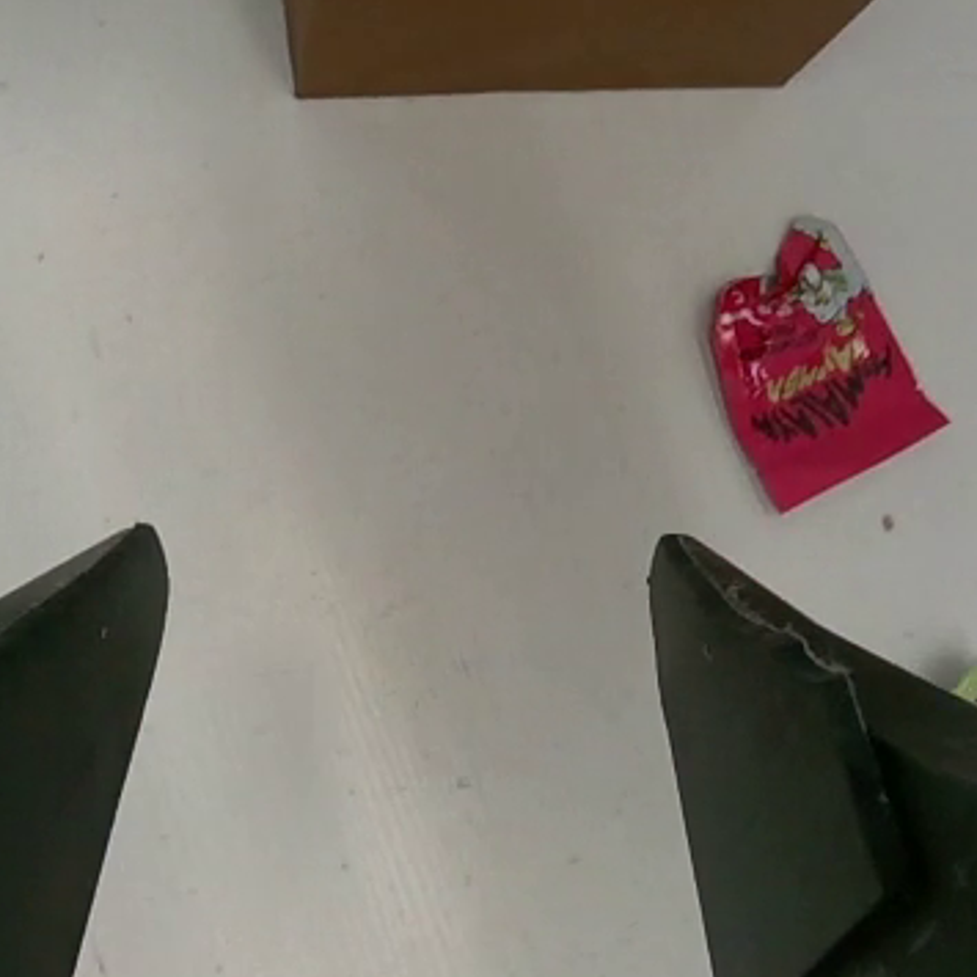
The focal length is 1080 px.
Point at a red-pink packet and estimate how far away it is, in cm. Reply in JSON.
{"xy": [827, 403], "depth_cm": 43.0}
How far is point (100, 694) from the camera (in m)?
0.12
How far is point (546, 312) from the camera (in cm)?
41.5
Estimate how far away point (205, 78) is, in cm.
40.5
